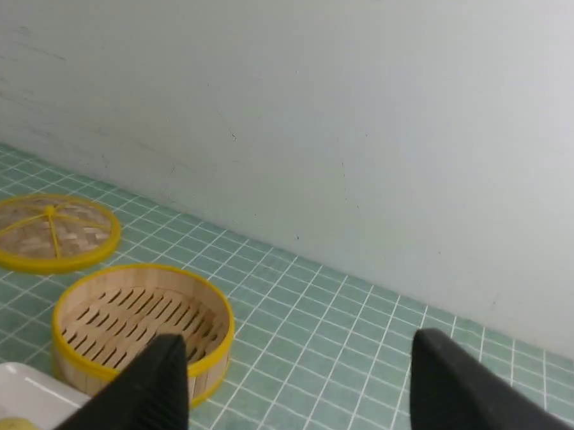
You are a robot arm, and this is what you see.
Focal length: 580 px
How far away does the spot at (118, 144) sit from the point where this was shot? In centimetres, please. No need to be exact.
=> I'd say 111 centimetres.
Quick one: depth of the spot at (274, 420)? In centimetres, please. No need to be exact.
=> I'd say 70 centimetres.
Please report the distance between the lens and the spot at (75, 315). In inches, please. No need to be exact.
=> The depth is 30 inches.
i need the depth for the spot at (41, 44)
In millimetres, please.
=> Roughly 1087 millimetres.
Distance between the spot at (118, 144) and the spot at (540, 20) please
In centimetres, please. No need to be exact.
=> Close to 75 centimetres.
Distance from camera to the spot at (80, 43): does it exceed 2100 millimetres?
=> No.
